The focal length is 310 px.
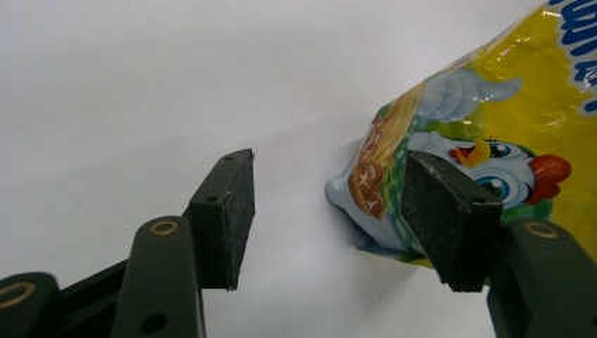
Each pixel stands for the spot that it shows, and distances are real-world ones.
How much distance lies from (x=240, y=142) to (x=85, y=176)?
0.070 meters

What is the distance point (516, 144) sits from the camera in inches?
3.98

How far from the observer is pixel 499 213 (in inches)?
2.65

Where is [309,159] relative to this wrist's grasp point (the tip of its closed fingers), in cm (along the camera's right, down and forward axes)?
(-0.4, -0.7, 6.2)

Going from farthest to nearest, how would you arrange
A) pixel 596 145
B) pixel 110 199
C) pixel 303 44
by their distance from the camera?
pixel 303 44 > pixel 110 199 > pixel 596 145

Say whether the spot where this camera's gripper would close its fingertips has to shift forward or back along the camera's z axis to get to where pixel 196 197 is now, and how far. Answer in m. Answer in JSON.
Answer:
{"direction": "back", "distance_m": 0.037}

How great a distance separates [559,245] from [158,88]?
16.5 centimetres

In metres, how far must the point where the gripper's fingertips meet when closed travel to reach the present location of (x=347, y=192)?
0.044

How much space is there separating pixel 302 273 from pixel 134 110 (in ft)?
0.370

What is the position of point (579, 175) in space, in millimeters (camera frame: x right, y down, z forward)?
(81, 2, 87)

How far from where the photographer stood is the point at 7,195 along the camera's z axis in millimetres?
116

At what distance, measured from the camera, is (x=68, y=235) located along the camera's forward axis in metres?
0.119

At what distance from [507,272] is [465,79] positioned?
3.32 inches

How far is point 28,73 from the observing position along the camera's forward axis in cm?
13.5

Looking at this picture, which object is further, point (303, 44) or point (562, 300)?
point (303, 44)

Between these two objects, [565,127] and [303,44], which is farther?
[303,44]

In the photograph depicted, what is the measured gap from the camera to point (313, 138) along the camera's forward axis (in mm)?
180

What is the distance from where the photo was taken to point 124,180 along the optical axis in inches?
5.24

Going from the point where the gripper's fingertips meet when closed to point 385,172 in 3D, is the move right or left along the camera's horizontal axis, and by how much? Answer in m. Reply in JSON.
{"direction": "right", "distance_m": 0.028}

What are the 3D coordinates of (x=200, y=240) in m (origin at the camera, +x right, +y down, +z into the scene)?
(-0.023, 0.017, 0.073)

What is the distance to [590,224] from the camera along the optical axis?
0.084 metres

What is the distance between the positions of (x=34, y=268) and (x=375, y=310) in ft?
0.483

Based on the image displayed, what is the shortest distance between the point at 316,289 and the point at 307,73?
5.09 inches

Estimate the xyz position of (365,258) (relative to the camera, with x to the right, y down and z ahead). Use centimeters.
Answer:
(3.6, 4.8, 16.4)

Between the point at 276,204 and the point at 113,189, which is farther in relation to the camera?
the point at 276,204

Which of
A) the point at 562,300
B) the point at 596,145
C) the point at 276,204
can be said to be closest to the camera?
the point at 562,300

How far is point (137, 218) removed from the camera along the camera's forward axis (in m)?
0.130
